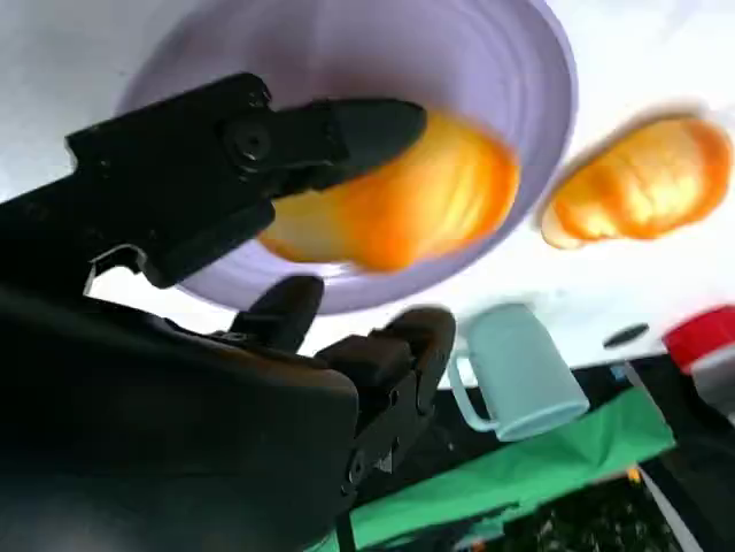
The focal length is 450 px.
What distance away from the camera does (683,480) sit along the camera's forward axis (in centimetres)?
105.1

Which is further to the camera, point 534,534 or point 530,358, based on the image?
point 534,534

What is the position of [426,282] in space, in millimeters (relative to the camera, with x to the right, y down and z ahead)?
(35, 1, 272)

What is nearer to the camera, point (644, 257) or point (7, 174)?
point (7, 174)

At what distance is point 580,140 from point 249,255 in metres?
0.189

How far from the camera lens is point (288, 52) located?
0.164m

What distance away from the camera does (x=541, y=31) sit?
15.8 centimetres

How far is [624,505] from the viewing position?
11.357 feet

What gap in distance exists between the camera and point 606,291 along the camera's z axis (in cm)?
42.1

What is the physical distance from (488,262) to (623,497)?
4069 mm

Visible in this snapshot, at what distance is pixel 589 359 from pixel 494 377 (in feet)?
0.936

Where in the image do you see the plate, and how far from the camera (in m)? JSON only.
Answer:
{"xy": [346, 47], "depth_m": 0.168}

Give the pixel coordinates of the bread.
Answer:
(402, 196)

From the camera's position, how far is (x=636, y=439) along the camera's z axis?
0.860 meters

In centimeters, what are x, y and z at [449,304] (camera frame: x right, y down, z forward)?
(6.5, 1.9, 35.8)

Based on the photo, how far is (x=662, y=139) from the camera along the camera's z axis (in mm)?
236

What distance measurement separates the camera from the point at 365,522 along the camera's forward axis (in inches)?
28.22

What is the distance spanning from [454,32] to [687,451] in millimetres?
1258

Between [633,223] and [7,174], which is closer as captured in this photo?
[7,174]
